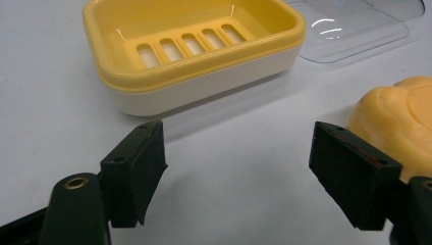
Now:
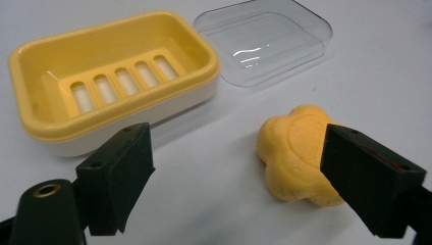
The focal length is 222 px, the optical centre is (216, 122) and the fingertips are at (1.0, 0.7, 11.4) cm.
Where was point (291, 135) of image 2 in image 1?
[412, 106]
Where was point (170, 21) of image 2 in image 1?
out of view
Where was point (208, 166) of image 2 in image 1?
[291, 142]
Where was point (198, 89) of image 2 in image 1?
[277, 55]
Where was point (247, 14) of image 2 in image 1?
out of view
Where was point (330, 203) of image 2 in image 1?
out of view
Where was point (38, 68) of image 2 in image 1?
[108, 24]
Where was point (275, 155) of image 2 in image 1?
[393, 128]
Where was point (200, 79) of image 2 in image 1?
[280, 43]
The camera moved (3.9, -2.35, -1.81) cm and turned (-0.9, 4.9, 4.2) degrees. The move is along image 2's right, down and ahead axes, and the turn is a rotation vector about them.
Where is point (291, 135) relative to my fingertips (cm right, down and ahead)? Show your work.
Match in image 1: (412, 106)
Lens distortion: small
Corrected for the turn = (412, 106) rotated by (0.9, -4.9, -4.2) degrees = (379, 91)
Disparity in x = 379 − 291 = 88 px
Pixels from centre = 379 − 216 = 163 px
Depth = (focal length × move right − pixels from centre × move ahead) ÷ disparity = (222 × 3.9 − 163 × (-1.81)) ÷ 88 = (865.8 − (-295.03)) ÷ 88 = 1160.83 ÷ 88 = 13.2 cm
Right of the camera = (x − centre x) × depth ÷ focal length = (291 − 216) × 13.2 ÷ 222 = 4.5 cm
Down from the camera = (y − centre y) × depth ÷ focal length = (135 − 122) × 13.2 ÷ 222 = 0.8 cm
From the fingertips = (right, down, depth) − fingertips = (4.5, 0.8, 13.2) − (1.0, 0.7, 11.4) = (3.5, 0.1, 1.8) cm
Would closing now pinch that exact spot? no
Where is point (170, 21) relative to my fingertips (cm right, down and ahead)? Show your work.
Match in image 1: out of view, so can't triangulate
Estimated depth ≈ 19.3 cm
Right of the camera = (x − centre x) × depth ÷ focal length = (170 − 216) × 19.3 ÷ 222 = -4.0 cm
Down from the camera = (y − centre y) × depth ÷ focal length = (21 − 122) × 19.3 ÷ 222 = -8.8 cm
From the fingertips = (right, down, depth) − fingertips = (-4.0, -8.8, 19.3) − (1.0, 0.7, 11.4) = (-5.0, -9.5, 7.9) cm
Would closing now pinch that exact spot? no
